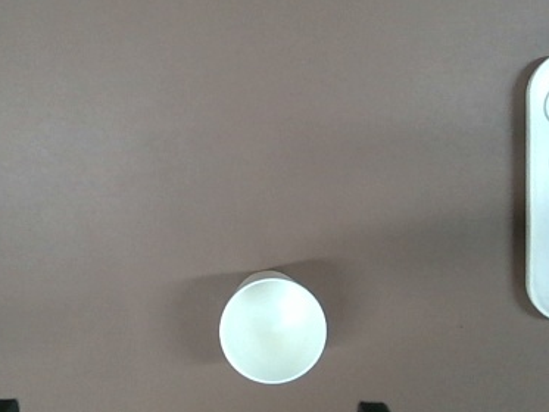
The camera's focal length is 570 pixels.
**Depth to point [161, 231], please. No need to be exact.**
0.48 m

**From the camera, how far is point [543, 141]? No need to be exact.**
0.49 m

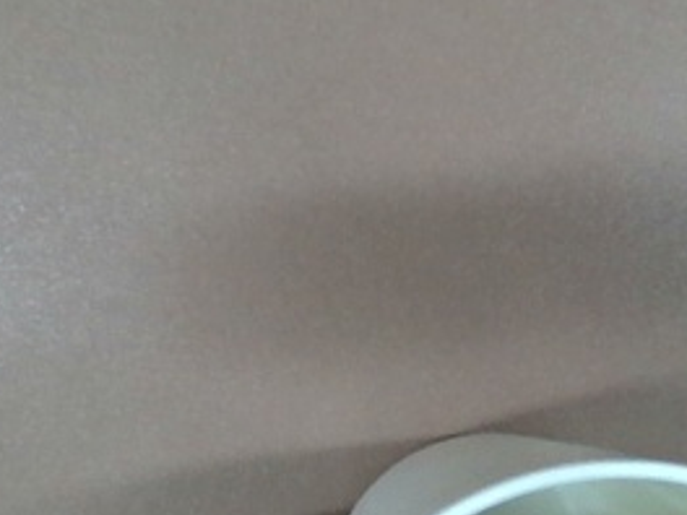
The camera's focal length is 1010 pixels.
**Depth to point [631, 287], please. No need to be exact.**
0.19 m

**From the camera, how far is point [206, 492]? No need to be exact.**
0.19 m

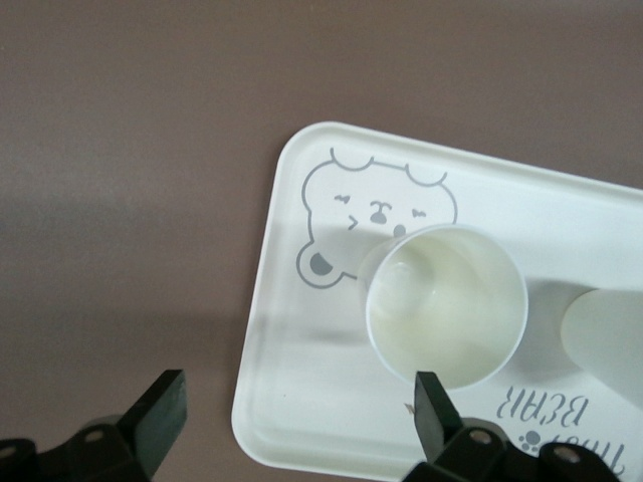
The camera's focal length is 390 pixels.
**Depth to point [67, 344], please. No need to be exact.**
0.25 m

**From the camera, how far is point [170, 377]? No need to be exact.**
0.14 m

